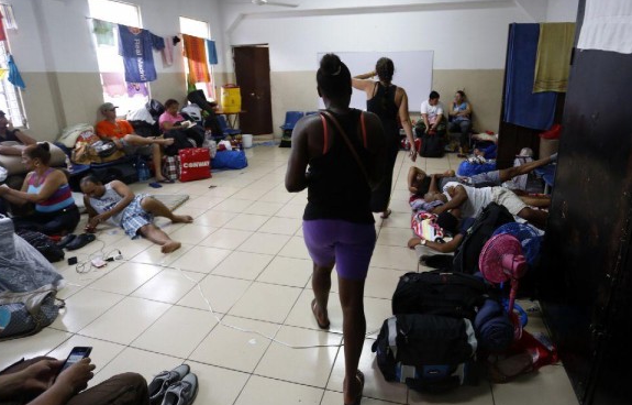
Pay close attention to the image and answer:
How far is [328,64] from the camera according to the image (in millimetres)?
1458

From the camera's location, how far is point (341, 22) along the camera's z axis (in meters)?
7.88

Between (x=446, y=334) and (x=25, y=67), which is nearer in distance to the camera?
(x=446, y=334)

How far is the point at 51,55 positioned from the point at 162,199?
2.34 meters

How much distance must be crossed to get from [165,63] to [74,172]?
306cm

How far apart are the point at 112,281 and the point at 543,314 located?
294 centimetres

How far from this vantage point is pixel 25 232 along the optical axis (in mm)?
3336

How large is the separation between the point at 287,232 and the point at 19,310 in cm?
209

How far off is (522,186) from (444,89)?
378 centimetres

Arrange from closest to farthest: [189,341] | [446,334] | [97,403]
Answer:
1. [97,403]
2. [446,334]
3. [189,341]

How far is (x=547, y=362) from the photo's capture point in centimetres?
201

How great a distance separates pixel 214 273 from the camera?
9.86 ft

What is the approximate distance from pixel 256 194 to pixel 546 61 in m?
3.87

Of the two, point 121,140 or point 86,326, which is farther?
point 121,140

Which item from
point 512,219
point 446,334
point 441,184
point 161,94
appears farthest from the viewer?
point 161,94

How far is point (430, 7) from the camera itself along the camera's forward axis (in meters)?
7.34

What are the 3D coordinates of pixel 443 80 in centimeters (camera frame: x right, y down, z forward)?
(249, -237, 766)

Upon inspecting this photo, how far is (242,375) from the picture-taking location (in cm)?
197

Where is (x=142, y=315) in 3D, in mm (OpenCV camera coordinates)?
(-1099, 713, 2503)

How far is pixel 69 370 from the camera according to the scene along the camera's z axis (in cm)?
139

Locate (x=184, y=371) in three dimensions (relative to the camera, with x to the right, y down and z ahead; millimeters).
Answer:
(-649, 830, 1946)

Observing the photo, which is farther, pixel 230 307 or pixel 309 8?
pixel 309 8

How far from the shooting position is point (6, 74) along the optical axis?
176 inches
